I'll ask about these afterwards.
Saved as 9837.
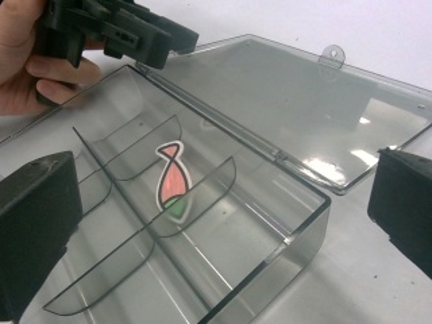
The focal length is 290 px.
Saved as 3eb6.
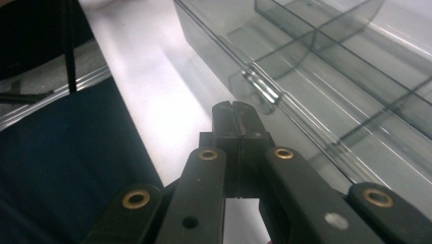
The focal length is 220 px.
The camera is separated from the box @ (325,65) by 5.7 inches.
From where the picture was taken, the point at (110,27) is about 8.0 inches away.
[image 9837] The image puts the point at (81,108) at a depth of 8.3 inches.
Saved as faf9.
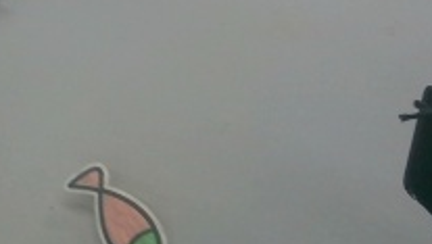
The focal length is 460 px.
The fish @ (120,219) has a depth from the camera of 7.6 inches.
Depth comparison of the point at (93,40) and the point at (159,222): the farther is the point at (93,40).
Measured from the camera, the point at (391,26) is 11.9 inches away.
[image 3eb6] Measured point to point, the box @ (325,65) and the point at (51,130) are 10.9 inches apart.
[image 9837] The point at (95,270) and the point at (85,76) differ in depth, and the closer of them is the point at (95,270).
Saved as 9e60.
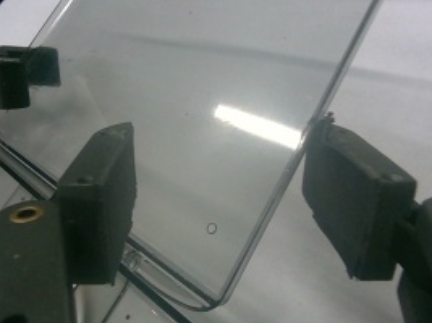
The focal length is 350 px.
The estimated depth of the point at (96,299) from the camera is 5.9 inches.
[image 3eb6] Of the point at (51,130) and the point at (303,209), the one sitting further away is the point at (51,130).
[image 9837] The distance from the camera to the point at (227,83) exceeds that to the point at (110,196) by 2.2 inches.
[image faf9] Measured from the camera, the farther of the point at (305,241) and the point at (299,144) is the point at (299,144).
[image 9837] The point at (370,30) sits 10.0 inches from the camera.
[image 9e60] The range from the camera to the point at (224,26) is 8.2 inches.
